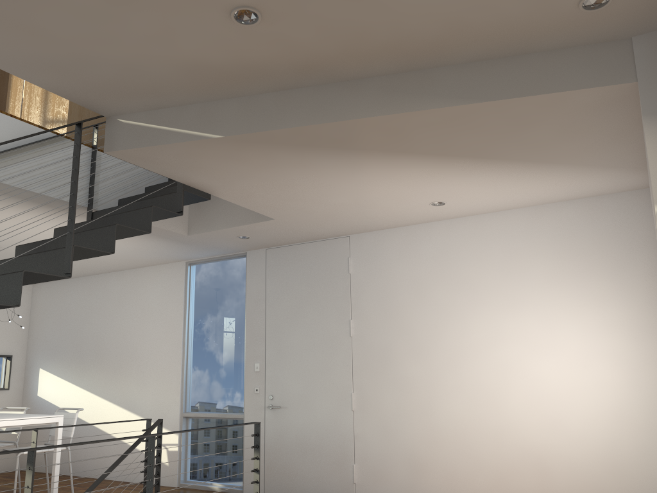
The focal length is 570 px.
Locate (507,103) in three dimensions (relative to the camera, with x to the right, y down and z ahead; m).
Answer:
(0.81, -0.72, 2.57)

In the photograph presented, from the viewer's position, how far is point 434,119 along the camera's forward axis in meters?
2.72

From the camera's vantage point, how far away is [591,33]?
2.41 metres

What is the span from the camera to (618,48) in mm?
2454

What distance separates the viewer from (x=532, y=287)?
4.06 m

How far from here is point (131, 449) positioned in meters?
4.05

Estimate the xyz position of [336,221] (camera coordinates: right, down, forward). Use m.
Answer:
(0.06, -0.31, 4.48)

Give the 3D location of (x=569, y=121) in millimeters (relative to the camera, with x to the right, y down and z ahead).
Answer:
(1171, -682, 2766)

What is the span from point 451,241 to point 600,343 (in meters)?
1.28

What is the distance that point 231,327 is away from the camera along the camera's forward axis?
5.48 m

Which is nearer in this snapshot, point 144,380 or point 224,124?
point 224,124

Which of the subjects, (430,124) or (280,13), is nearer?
(280,13)

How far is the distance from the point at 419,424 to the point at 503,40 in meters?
2.87

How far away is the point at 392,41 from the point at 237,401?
12.5 feet

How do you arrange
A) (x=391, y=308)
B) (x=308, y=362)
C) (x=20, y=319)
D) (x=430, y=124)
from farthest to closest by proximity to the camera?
(x=20, y=319) → (x=308, y=362) → (x=391, y=308) → (x=430, y=124)

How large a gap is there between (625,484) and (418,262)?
2046mm

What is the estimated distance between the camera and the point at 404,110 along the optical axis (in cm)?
266

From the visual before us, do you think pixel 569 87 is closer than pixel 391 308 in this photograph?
Yes

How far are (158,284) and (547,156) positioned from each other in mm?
4186

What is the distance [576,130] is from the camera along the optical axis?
288 cm

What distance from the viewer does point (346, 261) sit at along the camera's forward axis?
16.0 feet

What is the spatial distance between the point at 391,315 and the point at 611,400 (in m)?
1.66

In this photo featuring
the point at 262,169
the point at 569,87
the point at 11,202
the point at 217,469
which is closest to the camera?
the point at 569,87
